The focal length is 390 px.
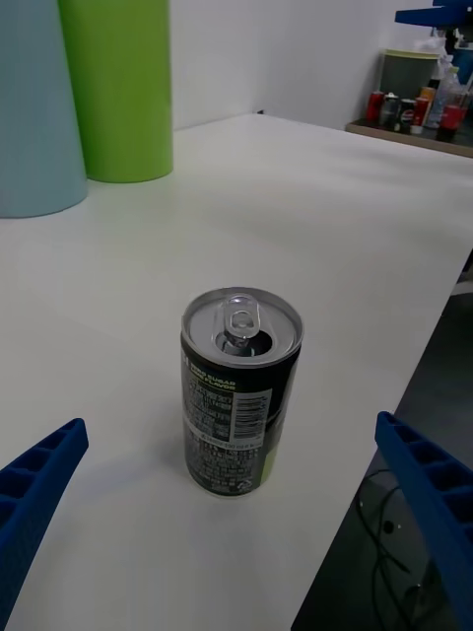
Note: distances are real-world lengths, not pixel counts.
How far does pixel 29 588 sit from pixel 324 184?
594mm

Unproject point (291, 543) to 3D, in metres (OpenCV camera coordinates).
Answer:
(0.028, 0.112, 0.191)

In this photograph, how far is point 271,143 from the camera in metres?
0.781

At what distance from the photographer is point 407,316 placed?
1.132 feet

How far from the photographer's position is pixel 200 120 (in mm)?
864

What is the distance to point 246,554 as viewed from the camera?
0.185 m

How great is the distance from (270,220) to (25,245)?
0.930 feet

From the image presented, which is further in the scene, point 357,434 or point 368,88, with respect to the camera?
point 368,88

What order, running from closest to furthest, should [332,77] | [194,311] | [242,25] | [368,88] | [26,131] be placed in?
[194,311] → [26,131] → [242,25] → [332,77] → [368,88]

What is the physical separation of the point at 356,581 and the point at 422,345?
31.22 inches

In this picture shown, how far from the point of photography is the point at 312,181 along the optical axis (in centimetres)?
61.2

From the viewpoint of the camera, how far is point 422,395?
1.350m

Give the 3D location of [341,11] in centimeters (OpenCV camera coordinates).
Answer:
(31.7, -91.4, 114.3)

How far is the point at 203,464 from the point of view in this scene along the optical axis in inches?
7.72

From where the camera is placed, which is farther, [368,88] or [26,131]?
[368,88]

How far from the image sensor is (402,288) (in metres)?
0.382

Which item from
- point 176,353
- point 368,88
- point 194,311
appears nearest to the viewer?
point 194,311

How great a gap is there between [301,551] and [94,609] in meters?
0.096

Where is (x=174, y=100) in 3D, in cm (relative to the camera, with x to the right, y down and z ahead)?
(-12.3, -44.2, 78.2)

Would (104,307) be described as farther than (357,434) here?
Yes

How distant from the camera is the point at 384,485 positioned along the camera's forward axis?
3.384 ft

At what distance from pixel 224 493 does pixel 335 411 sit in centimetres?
9.4

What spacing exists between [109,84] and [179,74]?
345mm
